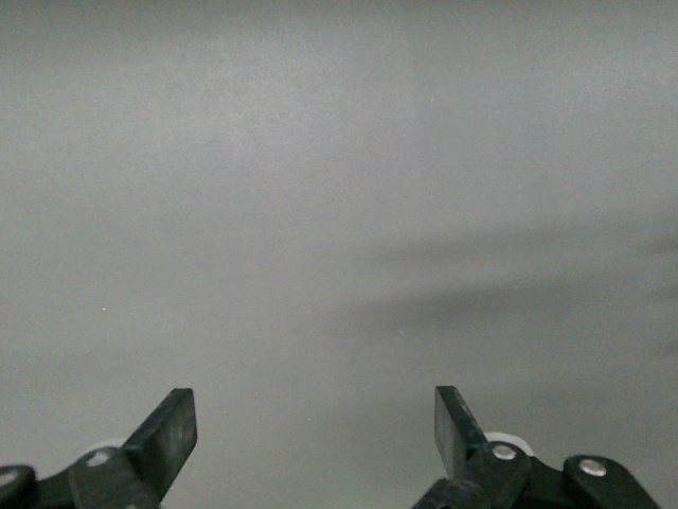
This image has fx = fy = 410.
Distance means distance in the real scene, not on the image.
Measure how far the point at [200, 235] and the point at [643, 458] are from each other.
about 69.2 centimeters
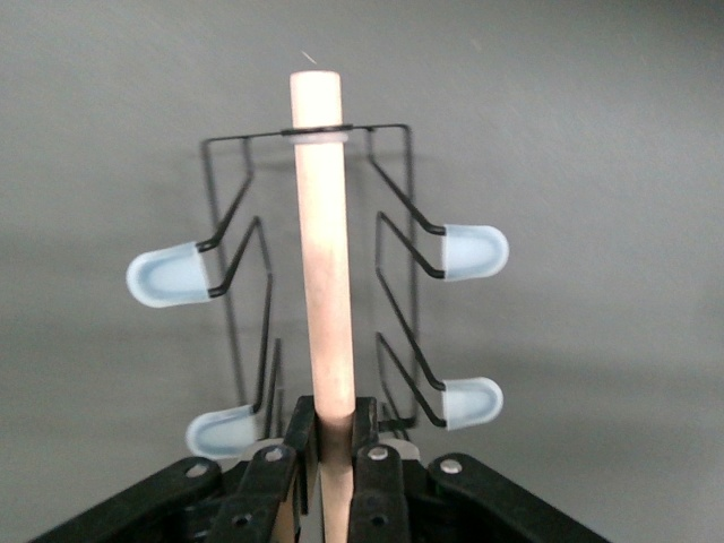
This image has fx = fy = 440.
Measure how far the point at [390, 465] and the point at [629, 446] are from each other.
about 45.2 centimeters
